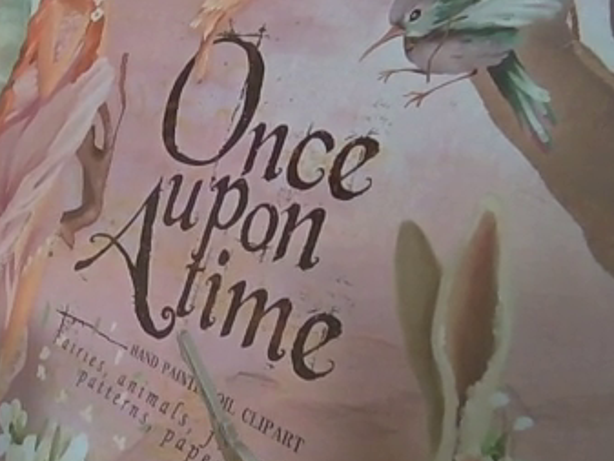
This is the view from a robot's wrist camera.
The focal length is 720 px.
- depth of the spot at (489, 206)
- It's 9cm away.
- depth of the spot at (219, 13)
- It's 14cm away.
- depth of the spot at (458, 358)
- It's 9cm away.
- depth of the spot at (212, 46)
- It's 14cm away.
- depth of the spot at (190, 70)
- It's 14cm away.
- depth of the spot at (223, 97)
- It's 13cm away.
